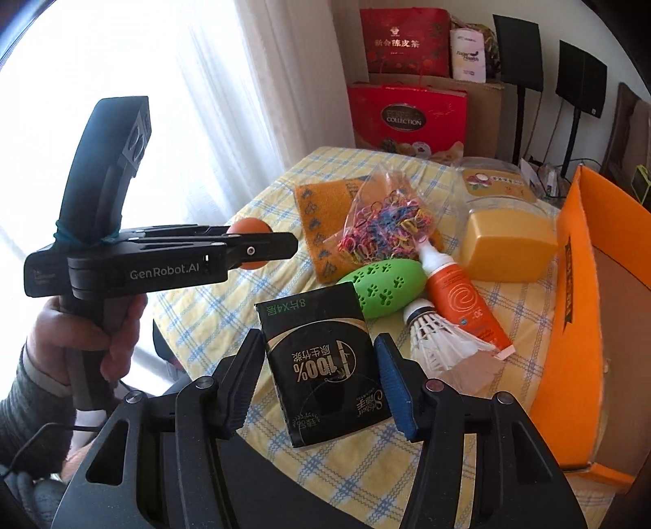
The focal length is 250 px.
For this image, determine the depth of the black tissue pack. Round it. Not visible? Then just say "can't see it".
About 4 inches.
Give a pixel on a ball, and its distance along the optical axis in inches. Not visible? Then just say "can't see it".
[248, 225], 7 inches
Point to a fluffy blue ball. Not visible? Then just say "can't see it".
can't see it
